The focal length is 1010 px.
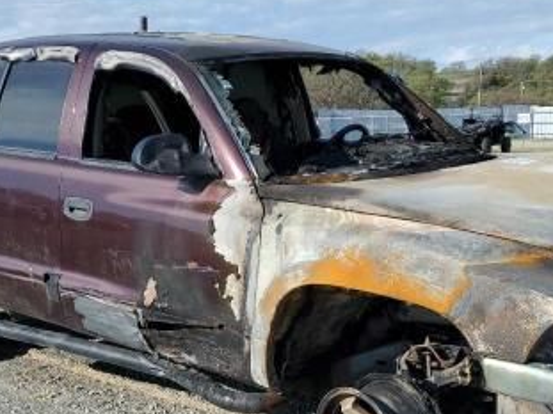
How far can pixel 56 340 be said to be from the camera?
17.8 feet

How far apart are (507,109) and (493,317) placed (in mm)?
39406

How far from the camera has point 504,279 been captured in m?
3.55

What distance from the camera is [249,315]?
4.27 m

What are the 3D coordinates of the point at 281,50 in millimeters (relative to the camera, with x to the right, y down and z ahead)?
(28, -820, 5427)

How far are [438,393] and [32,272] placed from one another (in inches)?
93.0

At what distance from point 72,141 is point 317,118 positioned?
152 centimetres

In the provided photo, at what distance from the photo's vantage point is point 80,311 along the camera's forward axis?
199 inches

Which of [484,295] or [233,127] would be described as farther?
[233,127]

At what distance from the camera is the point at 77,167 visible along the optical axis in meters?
5.06

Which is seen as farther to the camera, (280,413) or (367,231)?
(280,413)

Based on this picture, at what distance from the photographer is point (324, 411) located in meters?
4.12

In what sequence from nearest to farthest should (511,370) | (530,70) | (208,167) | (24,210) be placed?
(511,370) < (208,167) < (24,210) < (530,70)

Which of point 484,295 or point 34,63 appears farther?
point 34,63

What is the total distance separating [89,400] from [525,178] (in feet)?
8.57

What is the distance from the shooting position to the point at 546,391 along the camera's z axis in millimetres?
3432

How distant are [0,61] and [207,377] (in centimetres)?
236

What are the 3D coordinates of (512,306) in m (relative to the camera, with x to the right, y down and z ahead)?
(0.82, 0.35, 3.52)

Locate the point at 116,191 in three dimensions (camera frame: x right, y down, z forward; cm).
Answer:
(-76, -7, 481)

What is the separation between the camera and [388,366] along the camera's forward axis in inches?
175

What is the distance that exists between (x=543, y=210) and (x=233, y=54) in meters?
1.83

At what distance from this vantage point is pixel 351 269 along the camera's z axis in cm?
389

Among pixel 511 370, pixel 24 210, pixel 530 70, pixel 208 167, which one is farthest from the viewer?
pixel 530 70
